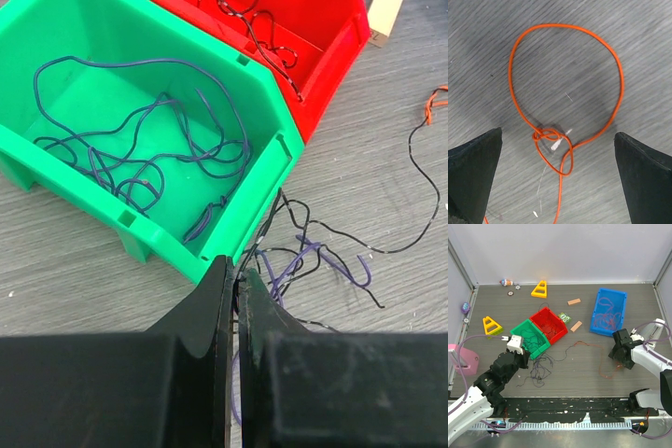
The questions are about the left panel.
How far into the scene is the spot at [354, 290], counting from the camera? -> approx. 276 millimetres
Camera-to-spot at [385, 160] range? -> approx. 313 millimetres
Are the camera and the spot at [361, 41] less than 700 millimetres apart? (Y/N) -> Y
